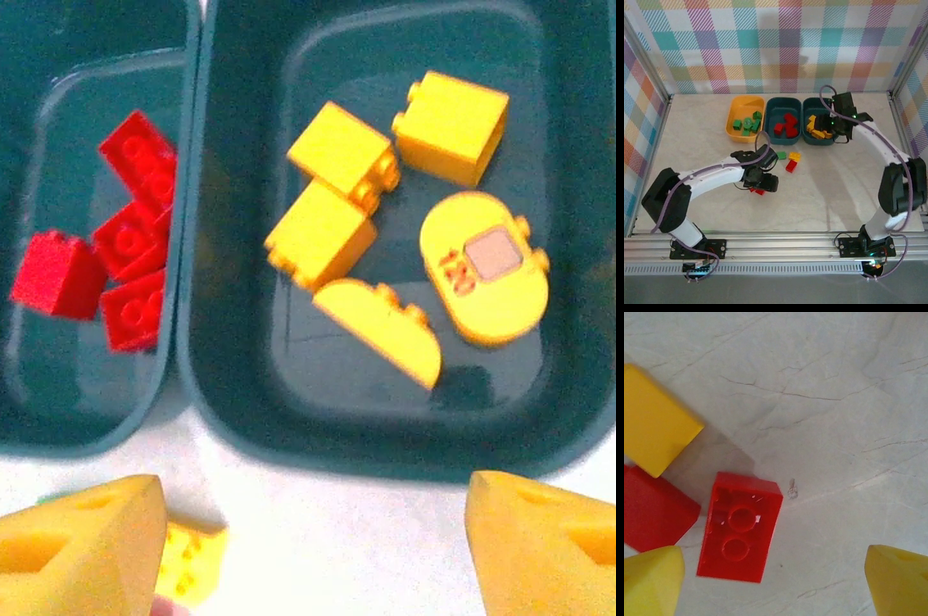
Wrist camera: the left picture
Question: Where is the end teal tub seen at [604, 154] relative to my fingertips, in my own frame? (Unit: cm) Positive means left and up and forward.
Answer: -10.5, 4.3, 11.8

